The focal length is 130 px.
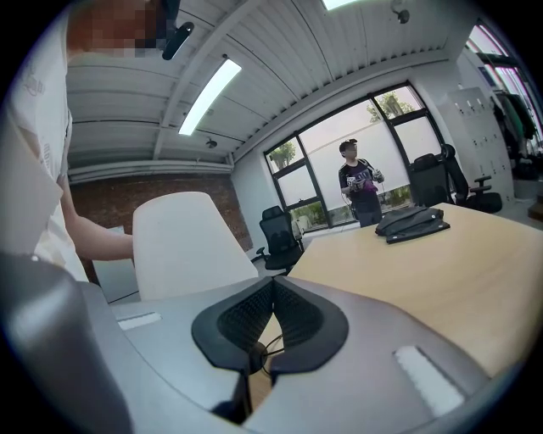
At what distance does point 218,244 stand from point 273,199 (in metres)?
2.77

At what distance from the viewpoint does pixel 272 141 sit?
2.71 m

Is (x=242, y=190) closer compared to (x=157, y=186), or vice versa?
(x=157, y=186)

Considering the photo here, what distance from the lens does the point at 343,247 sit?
2.067 ft

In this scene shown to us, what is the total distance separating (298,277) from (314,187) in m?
2.32

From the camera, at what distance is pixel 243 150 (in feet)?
9.73

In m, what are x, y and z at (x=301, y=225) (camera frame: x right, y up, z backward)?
(0.670, -0.310, -2.965)

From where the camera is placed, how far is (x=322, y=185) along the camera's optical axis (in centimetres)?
249.5

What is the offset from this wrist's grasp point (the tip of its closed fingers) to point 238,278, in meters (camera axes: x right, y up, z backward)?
(-0.041, -0.039, -0.057)

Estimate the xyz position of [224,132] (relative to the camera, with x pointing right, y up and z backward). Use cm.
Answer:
(-99.5, 163.7, -227.5)

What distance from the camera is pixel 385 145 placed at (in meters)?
1.69

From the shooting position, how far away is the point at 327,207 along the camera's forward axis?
99.18 inches

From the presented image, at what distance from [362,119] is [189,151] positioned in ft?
11.74

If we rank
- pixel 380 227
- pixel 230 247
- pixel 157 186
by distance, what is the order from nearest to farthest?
pixel 230 247 → pixel 380 227 → pixel 157 186

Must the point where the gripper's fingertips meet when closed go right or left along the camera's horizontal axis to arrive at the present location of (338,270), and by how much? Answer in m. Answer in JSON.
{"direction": "right", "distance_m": 0.264}

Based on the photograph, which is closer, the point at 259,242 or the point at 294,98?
the point at 294,98

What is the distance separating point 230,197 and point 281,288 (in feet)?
11.47

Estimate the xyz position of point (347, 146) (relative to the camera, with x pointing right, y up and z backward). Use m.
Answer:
(0.920, 0.827, -1.356)

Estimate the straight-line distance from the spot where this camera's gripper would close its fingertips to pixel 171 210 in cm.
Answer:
14.5

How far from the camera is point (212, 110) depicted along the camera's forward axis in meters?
1.61

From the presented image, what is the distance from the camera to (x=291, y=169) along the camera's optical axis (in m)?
2.79

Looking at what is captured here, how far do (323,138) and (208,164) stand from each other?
8.330 ft

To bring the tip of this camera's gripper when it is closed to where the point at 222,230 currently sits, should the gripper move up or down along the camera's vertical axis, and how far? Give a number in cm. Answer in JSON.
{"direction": "up", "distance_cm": 2.6}

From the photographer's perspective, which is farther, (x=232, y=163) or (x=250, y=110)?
(x=232, y=163)

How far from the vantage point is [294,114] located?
6.921ft

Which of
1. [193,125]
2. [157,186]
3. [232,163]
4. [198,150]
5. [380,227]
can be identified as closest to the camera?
[380,227]

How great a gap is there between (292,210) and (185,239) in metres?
2.92
